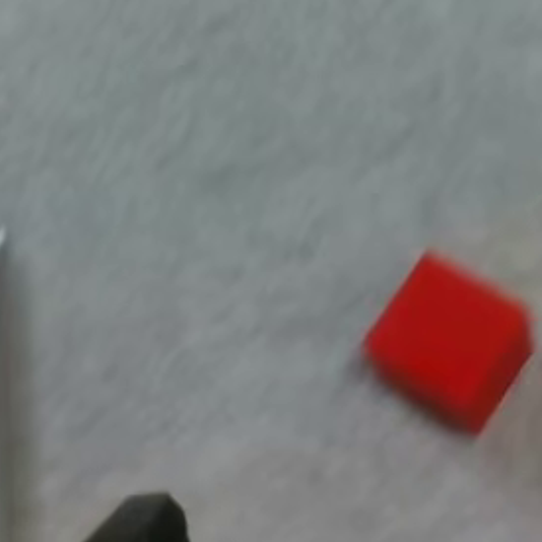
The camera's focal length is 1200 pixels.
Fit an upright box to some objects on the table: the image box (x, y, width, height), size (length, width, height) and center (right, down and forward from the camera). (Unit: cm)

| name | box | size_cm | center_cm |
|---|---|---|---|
| red cube | [365, 252, 167, 182] | [4.3, 4.2, 4.0] | [6.0, 2.8, 38.9] |

